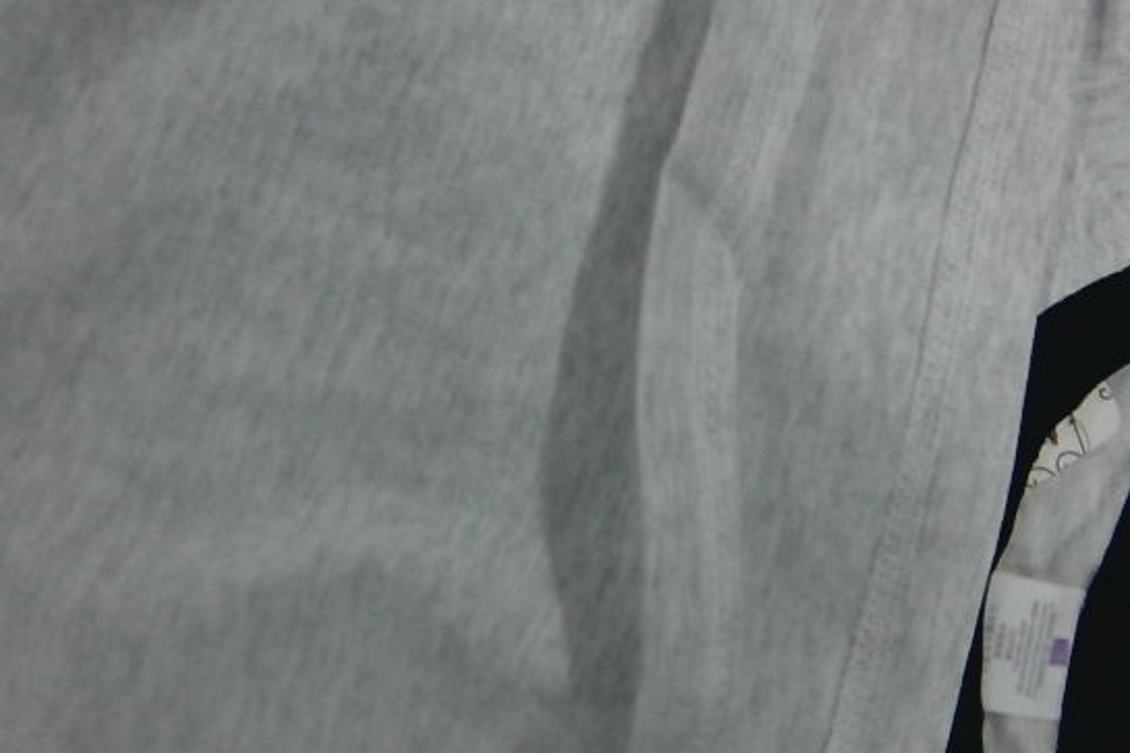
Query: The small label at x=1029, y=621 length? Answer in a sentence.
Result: The longest side of the small label at x=1029, y=621 is approximately 2.6 centimeters.
